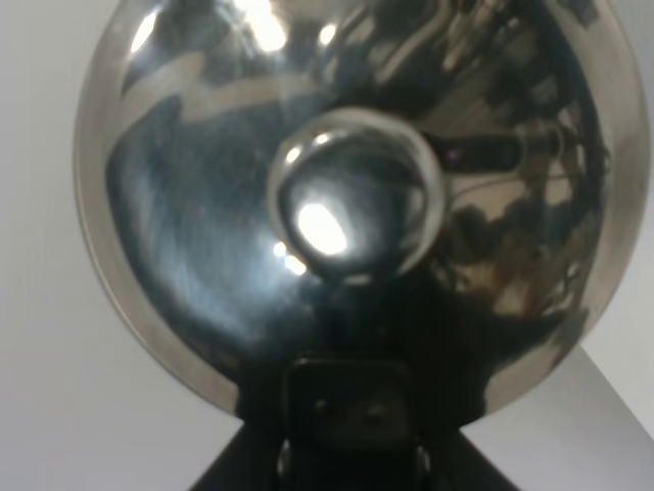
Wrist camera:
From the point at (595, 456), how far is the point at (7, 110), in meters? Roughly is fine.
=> 0.34 m
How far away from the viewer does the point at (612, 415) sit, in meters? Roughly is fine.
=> 0.34 m
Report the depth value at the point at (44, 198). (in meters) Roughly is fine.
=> 0.30 m
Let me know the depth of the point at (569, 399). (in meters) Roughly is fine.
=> 0.33 m
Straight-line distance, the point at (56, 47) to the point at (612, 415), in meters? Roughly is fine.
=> 0.35 m
